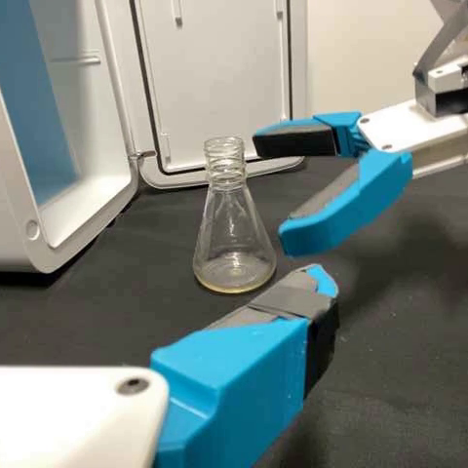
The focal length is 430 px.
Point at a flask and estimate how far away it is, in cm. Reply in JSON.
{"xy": [231, 235], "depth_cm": 37.8}
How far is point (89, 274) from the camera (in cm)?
44.6
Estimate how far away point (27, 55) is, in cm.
54.4
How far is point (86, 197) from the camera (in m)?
0.570
